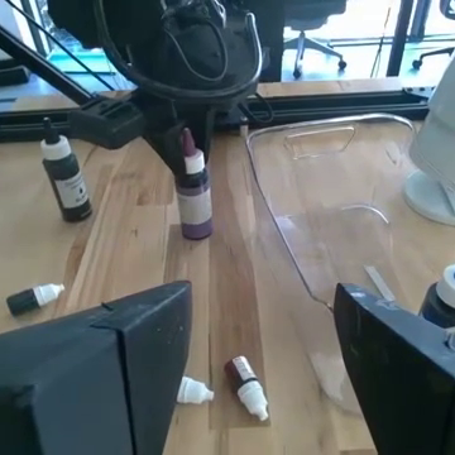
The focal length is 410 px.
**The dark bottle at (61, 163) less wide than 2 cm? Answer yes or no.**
no

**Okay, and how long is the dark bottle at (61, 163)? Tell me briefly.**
About 11.7 cm, I think.

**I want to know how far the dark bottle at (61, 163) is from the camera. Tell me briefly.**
43.0 cm.

